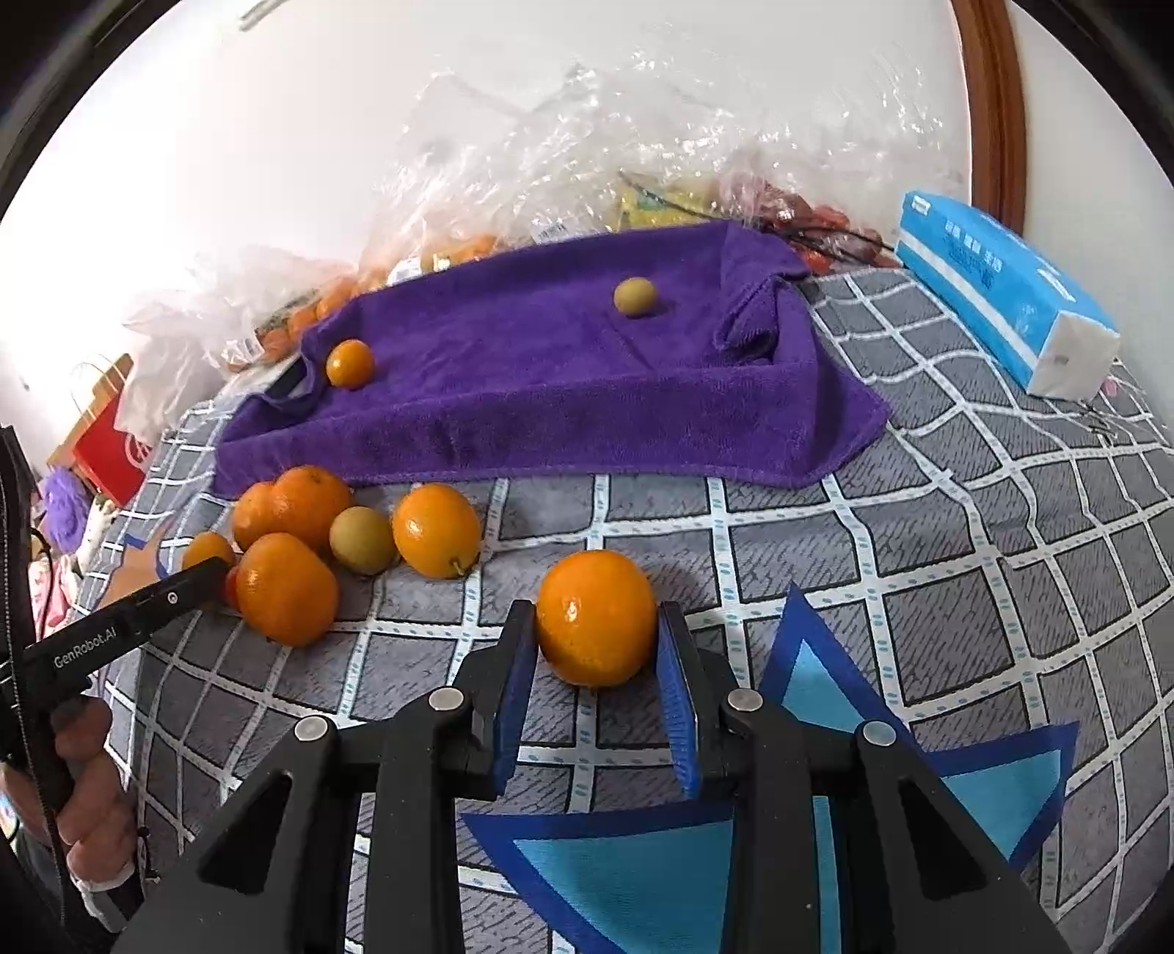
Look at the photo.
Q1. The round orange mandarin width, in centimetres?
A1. about 3.0 centimetres

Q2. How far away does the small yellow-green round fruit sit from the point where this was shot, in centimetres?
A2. about 24.1 centimetres

